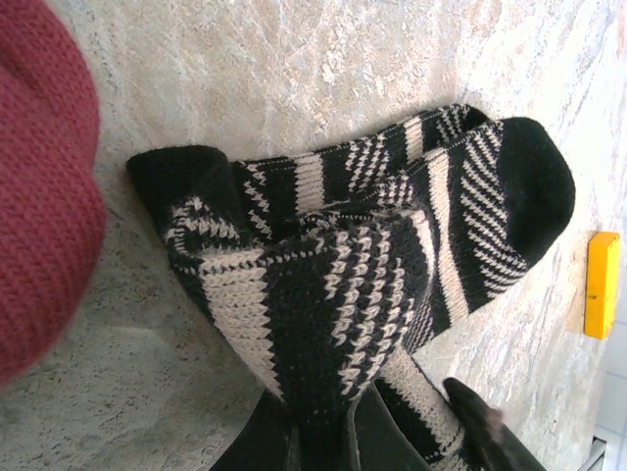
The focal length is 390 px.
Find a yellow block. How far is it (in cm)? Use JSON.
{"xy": [602, 287], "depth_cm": 32.2}
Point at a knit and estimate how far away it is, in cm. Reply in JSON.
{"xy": [53, 213], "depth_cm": 5.5}
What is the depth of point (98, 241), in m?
0.064
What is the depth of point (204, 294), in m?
0.064
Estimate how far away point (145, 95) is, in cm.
8.5
